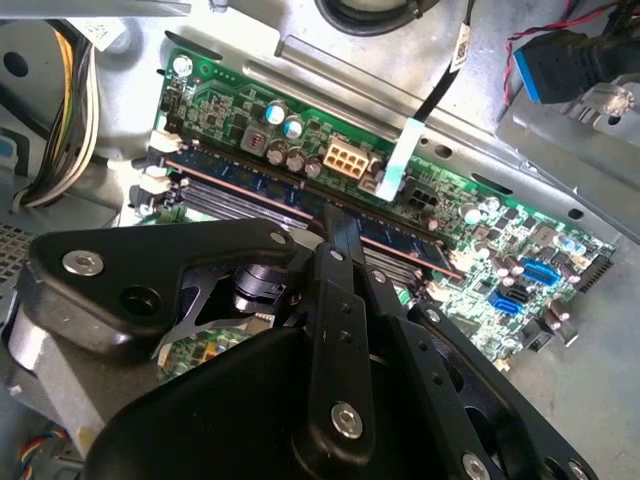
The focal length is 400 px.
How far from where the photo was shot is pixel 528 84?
14.7cm

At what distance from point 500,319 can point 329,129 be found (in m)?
0.154

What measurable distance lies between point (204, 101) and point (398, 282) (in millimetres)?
132

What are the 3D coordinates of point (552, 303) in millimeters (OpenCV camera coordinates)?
(136, 37, 228)

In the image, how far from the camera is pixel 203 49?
16.8 centimetres

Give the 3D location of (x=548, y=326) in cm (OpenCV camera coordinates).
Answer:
(13.4, 5.1, 22.9)

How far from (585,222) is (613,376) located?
7.9 cm

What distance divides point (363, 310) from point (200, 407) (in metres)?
0.045

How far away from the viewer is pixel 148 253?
80mm

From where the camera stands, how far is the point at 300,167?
176 mm

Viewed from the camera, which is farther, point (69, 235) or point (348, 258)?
point (348, 258)

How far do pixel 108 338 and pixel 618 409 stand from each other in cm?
22.6

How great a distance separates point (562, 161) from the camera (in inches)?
5.51

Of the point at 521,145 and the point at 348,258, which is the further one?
the point at 521,145

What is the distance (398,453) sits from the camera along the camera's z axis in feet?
0.223

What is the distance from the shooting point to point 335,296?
9.4cm

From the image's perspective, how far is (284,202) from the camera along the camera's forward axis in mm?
173

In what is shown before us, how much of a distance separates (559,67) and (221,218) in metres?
0.151

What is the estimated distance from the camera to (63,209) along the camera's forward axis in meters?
0.193

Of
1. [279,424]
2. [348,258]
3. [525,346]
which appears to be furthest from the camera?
[525,346]

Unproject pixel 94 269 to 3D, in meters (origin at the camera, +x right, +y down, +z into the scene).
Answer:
(-0.040, 0.005, 0.070)

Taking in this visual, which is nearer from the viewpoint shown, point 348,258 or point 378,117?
point 348,258

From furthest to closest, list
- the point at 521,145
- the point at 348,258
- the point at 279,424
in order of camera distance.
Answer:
the point at 521,145
the point at 348,258
the point at 279,424
